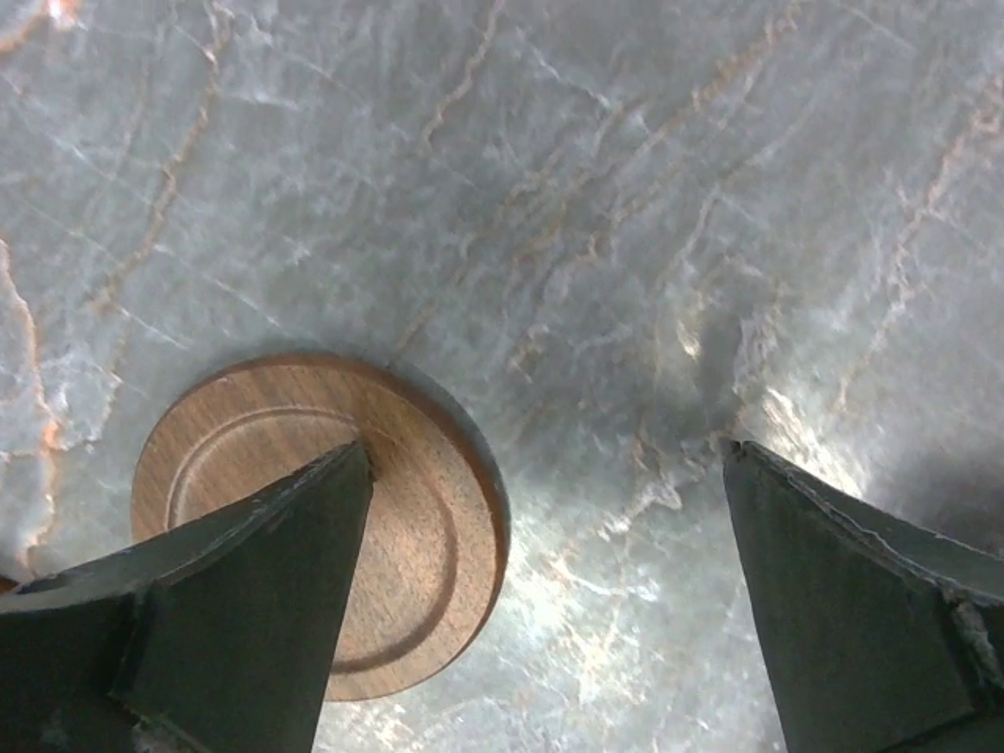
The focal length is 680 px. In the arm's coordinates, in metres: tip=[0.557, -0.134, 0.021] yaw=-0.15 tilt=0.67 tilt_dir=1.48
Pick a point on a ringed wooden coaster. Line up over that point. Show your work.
Ringed wooden coaster: at (284, 407)
Where the gripper would land: (546, 444)
Offset right in the picture ≈ -0.058 m
Offset up in the picture ≈ 0.010 m
Picture right, in the arm's axes = (cos(yaw), sin(yaw)) = (cos(-0.15), sin(-0.15)) = (0.989, -0.149)
Picture up, in the arm's axes = (-sin(yaw), cos(yaw)) = (0.149, 0.989)
Move = offset right × picture right + offset up × picture up = -0.058 × (0.989, -0.149) + 0.010 × (0.149, 0.989) = (-0.056, 0.019) m
New position = tip + move = (0.557, -0.134) + (-0.056, 0.019) = (0.501, -0.115) m
Length of the move = √((-0.056)² + 0.019²) = 0.059 m
Already lined up (within 0.02 m)? 0.059 ≥ 0.02, so no
